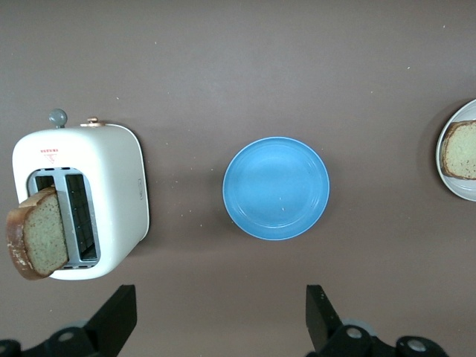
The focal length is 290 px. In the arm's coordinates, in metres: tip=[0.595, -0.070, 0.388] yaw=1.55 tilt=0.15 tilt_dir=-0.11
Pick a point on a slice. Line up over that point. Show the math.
Slice: pixel (37, 234)
Going straight down, the gripper lands at: (237, 166)
Error right in the picture: about -0.251 m
Error up in the picture: about -0.047 m
Picture right, in the arm's axes = (cos(yaw), sin(yaw)) = (cos(1.55), sin(1.55)) = (0.021, 1.000)
Picture up, in the arm's axes = (-sin(yaw), cos(yaw)) = (-1.000, 0.021)
Move = error right * picture right + error up * picture up = -0.251 * (0.021, 1.000) + (-0.047) * (-1.000, 0.021) = (0.042, -0.252) m
Target = tip + move = (0.595, -0.070) + (0.042, -0.252) = (0.637, -0.322) m
Length of the move = sqrt(0.042^2 + (-0.252)^2) = 0.255 m
Already lined up (within 0.02 m)? 0.255 >= 0.02, so no
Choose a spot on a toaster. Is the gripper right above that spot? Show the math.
Toaster: pixel (112, 187)
Going straight down, the gripper lands at: (237, 166)
Error right in the picture: about -0.177 m
Error up in the picture: about -0.003 m
Picture right, in the arm's axes = (cos(yaw), sin(yaw)) = (cos(1.55), sin(1.55)) = (0.021, 1.000)
Picture up, in the arm's axes = (-sin(yaw), cos(yaw)) = (-1.000, 0.021)
Move = error right * picture right + error up * picture up = -0.177 * (0.021, 1.000) + (-0.003) * (-1.000, 0.021) = (-0.001, -0.177) m
Target = tip + move = (0.595, -0.070) + (-0.001, -0.177) = (0.594, -0.247) m
Length of the move = sqrt((-0.001)^2 + (-0.177)^2) = 0.177 m
Lined up (within 0.02 m)? 0.177 >= 0.02, so no
